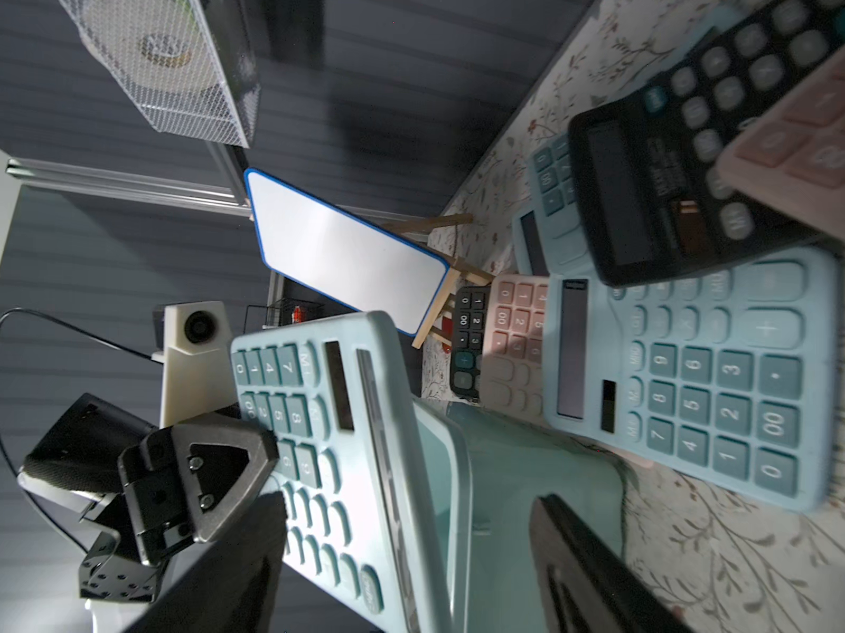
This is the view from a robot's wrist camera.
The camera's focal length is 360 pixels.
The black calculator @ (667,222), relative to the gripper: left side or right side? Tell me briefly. Should be right.
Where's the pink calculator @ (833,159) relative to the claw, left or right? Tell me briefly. Going by the photo, right.
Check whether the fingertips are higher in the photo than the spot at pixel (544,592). Yes.
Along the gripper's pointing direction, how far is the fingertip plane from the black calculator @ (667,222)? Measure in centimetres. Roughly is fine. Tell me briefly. 13 centimetres ahead.
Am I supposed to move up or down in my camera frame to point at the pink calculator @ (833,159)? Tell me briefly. Up in the wrist-cam view.
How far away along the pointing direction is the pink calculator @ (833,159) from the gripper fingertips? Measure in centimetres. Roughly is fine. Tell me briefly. Still 7 centimetres.
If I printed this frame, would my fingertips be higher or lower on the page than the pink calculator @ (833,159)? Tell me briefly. In the frame, the fingertips appear lower than the pink calculator @ (833,159).
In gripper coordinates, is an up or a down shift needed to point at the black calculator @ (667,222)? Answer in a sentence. Go up.
